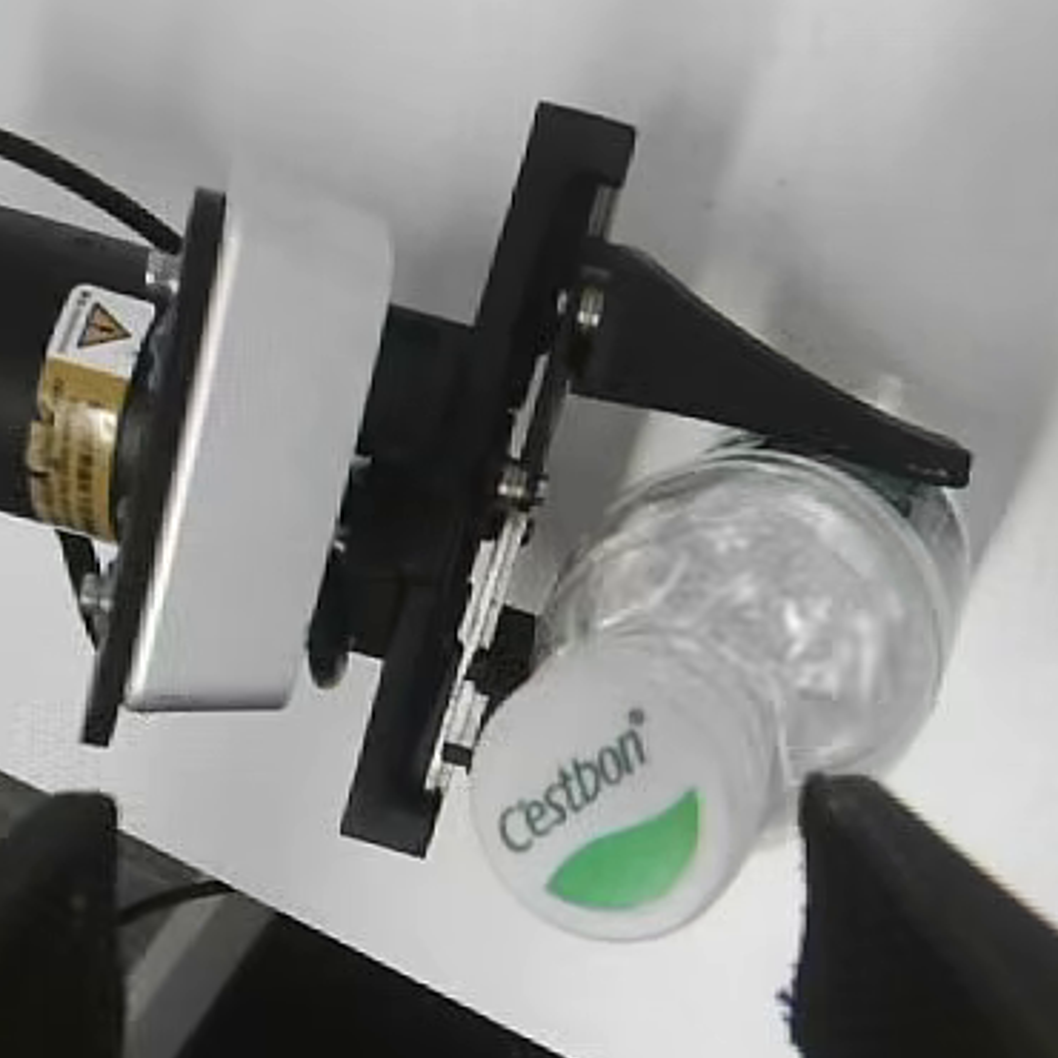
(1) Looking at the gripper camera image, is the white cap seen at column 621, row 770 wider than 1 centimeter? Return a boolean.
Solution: true
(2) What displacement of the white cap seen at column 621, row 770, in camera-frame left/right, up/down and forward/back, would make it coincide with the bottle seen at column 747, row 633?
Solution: 2.1 centimeters to the right, 1.4 centimeters up, 3.9 centimeters forward
